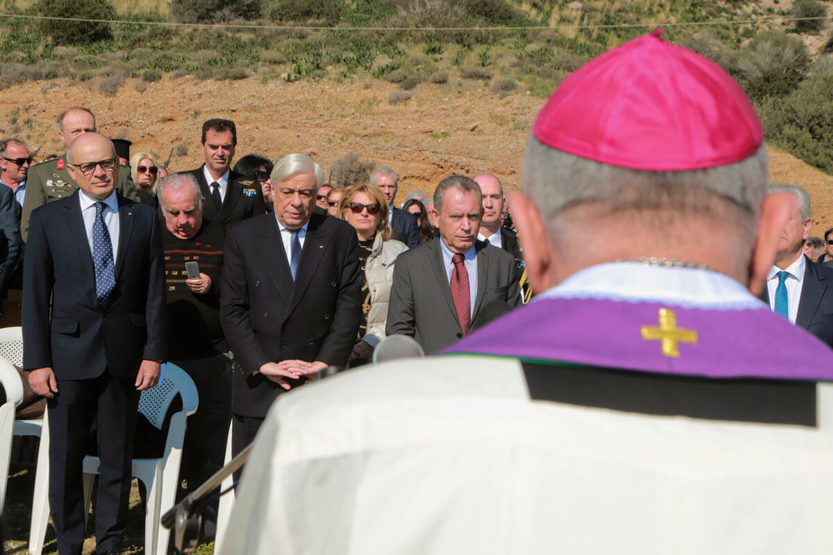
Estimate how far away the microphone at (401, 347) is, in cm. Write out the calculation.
Edge pixels: (372, 359), (424, 352)
Real span across the view: about 8.5 cm
Span in the image = sqrt((424 - 372)^2 + (359 - 352)^2) = 52 px
Focal length: about 810 px
Depth = focal length * real span / span in the image = 810 * 8.5 / 52 = 132.4 cm
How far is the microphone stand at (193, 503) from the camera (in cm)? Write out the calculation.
Edge pixels: (160, 522), (252, 446)
Real span across the view: about 23.3 cm
Span in the image = sqrt((252 - 160)^2 + (522 - 446)^2) = 119 px
Depth = focal length * real span / span in the image = 810 * 23.3 / 119 = 158.6 cm
